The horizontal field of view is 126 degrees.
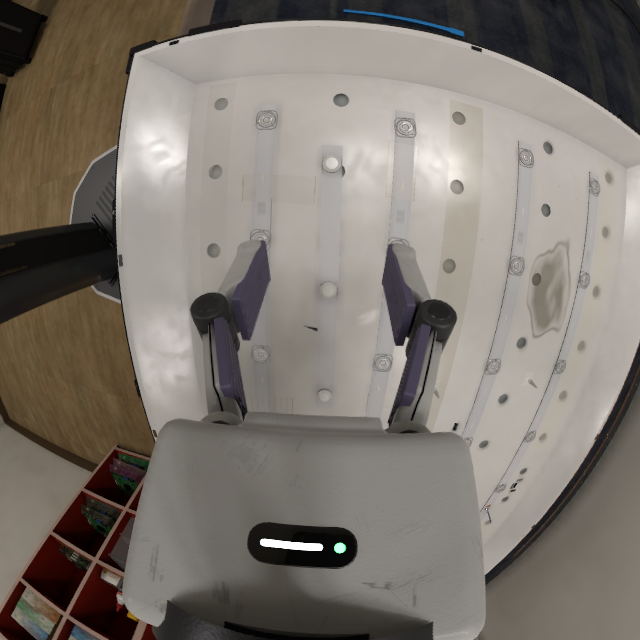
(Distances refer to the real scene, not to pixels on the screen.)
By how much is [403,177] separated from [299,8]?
0.252 m

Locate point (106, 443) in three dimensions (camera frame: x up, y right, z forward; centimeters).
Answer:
(-83.8, -144.9, 148.0)

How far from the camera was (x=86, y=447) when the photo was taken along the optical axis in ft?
5.040

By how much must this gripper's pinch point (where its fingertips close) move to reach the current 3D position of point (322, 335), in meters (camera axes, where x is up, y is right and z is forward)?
(-0.035, 0.000, 0.132)

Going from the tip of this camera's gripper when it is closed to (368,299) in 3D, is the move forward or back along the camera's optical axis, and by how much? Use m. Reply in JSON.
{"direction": "forward", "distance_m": 0.120}

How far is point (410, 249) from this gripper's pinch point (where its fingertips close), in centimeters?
4.2

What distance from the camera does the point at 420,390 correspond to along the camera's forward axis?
78 millimetres

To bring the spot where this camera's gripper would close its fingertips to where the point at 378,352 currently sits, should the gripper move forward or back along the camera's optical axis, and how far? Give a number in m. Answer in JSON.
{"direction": "forward", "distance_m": 0.135}

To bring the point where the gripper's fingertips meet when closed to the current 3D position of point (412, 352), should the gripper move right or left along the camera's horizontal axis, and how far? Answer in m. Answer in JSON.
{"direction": "right", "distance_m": 0.027}

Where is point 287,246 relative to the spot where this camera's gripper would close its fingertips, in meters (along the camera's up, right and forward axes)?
(0.042, -0.030, 0.108)

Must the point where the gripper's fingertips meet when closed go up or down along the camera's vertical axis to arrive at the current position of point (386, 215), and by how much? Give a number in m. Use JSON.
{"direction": "up", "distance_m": 0.067}

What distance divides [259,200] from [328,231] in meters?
0.065

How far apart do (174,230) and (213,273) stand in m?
0.056

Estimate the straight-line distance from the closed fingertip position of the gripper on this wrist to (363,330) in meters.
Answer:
0.139

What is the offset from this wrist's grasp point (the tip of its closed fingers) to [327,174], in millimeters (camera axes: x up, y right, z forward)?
(99, 4, 85)

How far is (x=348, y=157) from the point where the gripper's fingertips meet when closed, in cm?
14.1

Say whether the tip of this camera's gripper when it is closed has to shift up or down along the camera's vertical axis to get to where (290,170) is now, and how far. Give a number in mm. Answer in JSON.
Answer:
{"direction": "up", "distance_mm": 104}

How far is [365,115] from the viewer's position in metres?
0.202

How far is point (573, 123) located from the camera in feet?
0.551

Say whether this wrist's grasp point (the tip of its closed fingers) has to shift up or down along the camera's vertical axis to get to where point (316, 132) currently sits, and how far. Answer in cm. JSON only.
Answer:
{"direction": "up", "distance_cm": 13.6}
